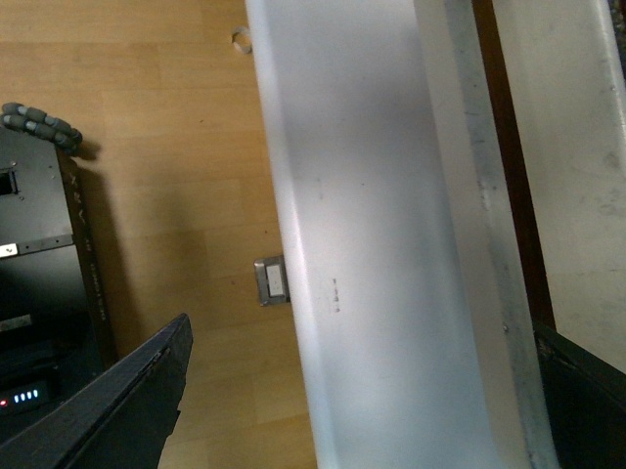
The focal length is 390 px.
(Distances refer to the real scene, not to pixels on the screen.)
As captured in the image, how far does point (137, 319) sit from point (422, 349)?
0.84m

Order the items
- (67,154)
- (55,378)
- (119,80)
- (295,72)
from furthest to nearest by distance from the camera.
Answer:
(119,80) > (67,154) > (55,378) > (295,72)

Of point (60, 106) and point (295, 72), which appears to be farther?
point (60, 106)

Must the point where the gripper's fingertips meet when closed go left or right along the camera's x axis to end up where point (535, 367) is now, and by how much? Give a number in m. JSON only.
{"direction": "right", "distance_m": 0.041}

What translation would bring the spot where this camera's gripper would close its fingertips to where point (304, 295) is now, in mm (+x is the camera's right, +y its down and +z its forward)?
(-13, 13, 142)

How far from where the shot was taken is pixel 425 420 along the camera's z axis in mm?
248

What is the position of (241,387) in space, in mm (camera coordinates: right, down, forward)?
(-180, 370, 967)

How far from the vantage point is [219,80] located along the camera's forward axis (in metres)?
1.06

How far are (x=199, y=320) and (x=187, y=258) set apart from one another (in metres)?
0.16

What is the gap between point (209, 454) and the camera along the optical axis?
36.76 inches

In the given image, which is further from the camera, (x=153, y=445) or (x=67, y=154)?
(x=67, y=154)

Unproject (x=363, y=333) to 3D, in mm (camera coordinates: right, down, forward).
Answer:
(31, 60, 245)

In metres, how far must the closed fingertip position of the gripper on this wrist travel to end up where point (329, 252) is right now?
0.15

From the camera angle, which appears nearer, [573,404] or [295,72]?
[573,404]

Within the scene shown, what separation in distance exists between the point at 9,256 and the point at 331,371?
2.526 feet

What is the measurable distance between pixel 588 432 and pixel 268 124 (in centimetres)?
22.6

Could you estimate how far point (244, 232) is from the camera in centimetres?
102.0

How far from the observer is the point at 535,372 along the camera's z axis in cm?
8.6

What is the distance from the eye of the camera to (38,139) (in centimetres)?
77.3

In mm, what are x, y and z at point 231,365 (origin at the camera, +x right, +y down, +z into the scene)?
(-205, 317, 967)

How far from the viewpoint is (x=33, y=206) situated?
29.66 inches

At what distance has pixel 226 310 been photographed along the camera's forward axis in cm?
98.1

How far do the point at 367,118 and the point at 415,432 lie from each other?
208mm

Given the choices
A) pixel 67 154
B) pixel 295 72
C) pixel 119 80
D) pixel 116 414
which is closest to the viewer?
pixel 116 414

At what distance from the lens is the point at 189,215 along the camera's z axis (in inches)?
38.85

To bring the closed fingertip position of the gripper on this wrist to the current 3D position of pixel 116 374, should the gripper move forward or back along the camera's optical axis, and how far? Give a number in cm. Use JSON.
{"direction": "back", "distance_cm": 2.6}

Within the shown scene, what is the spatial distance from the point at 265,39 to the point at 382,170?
0.382 ft
